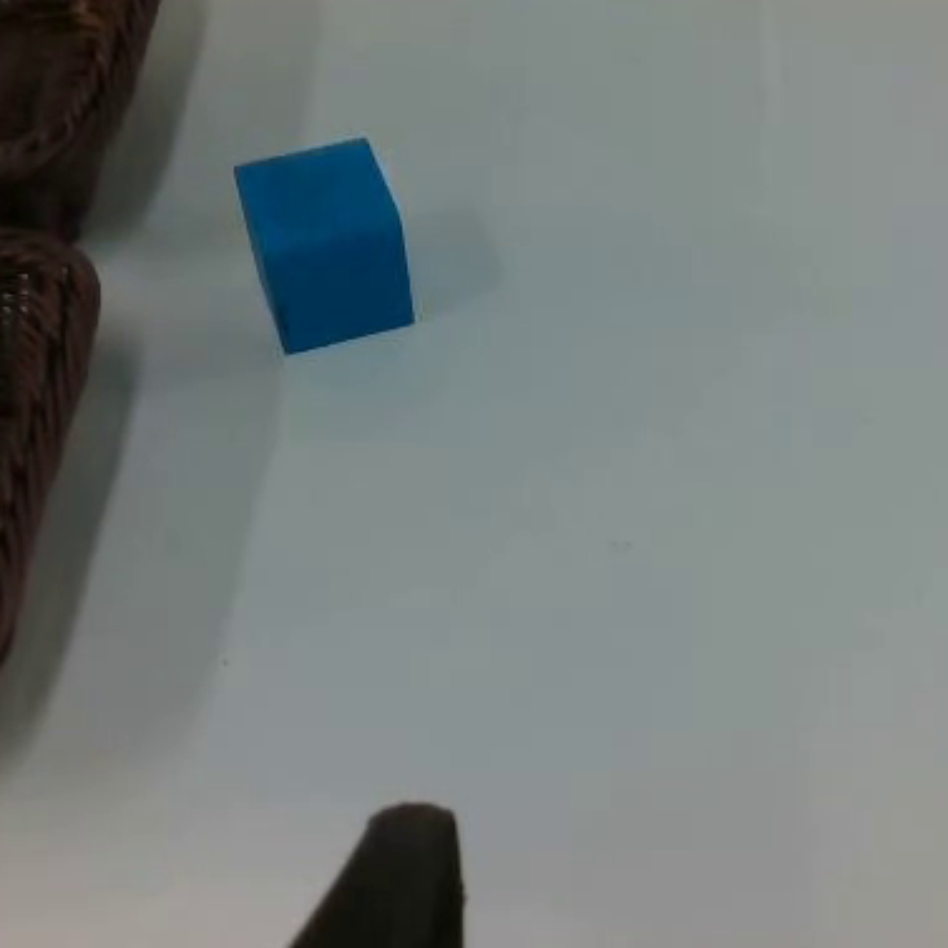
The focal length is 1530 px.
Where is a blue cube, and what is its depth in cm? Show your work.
Position in the image: (320, 209)
Opposite edges: (306, 151), (351, 337)
Size in the image = sqrt((351 - 306)**2 + (337 - 151)**2) = 191 px
Physical size ~ 6.7 cm
Depth = focal length * physical size / size in the image = 1530 * 6.7 / 191 = 53.7 cm
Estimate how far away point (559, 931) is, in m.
0.404
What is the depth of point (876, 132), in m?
0.617
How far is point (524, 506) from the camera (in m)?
0.498
